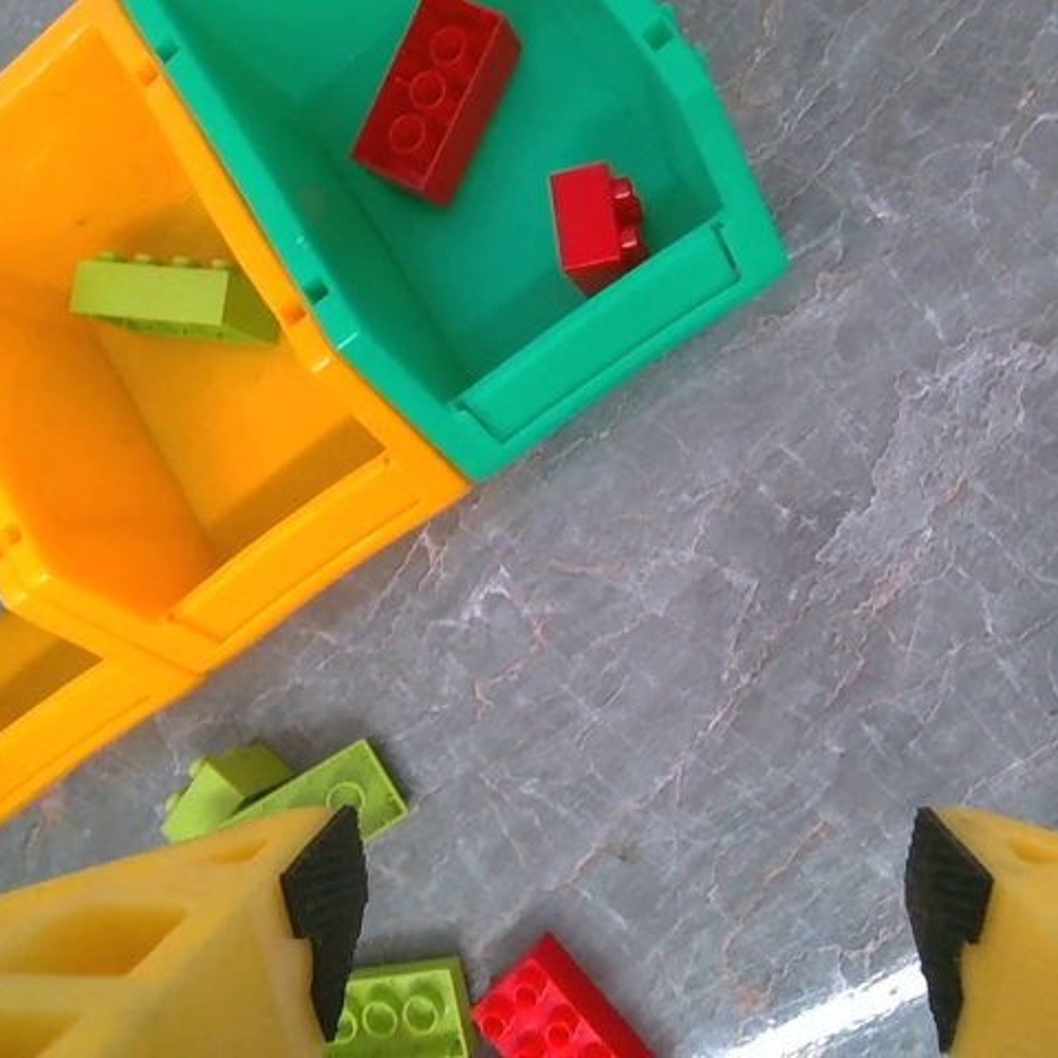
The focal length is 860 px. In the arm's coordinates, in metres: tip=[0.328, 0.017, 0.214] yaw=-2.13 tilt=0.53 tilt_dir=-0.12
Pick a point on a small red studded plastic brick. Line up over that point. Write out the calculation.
Small red studded plastic brick: pixel (545, 1012)
Spot straight below the gripper: (776, 640)
Offset right in the image: about -0.075 m
Offset up in the image: about -0.124 m
Image right, in the arm's axes = (cos(yaw), sin(yaw)) = (cos(-2.13), sin(-2.13)) = (-0.531, -0.848)
Image up, in the arm's axes = (-sin(yaw), cos(yaw)) = (0.848, -0.531)
Move = offset right * image right + offset up * image up = -0.075 * (-0.531, -0.848) + (-0.124) * (0.848, -0.531) = (-0.065, 0.129) m
New position = tip + move = (0.328, 0.017) + (-0.065, 0.129) = (0.263, 0.146) m
Length of the move = sqrt((-0.065)^2 + 0.129^2) = 0.144 m
Lined up already (within 0.02 m)? 0.144 >= 0.02, so no
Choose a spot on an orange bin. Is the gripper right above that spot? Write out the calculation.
Orange bin: pixel (159, 494)
Spot straight below the gripper: (776, 640)
Offset right in the image: about -0.224 m
Offset up in the image: about 0.051 m
Image right, in the arm's axes = (cos(yaw), sin(yaw)) = (cos(-2.13), sin(-2.13)) = (-0.531, -0.848)
Image up, in the arm's axes = (-sin(yaw), cos(yaw)) = (0.848, -0.531)
Move = offset right * image right + offset up * image up = -0.224 * (-0.531, -0.848) + 0.051 * (0.848, -0.531) = (0.162, 0.163) m
New position = tip + move = (0.328, 0.017) + (0.162, 0.163) = (0.490, 0.180) m
Length of the move = sqrt(0.162^2 + 0.163^2) = 0.230 m
Lined up (within 0.02 m)? 0.230 >= 0.02, so no
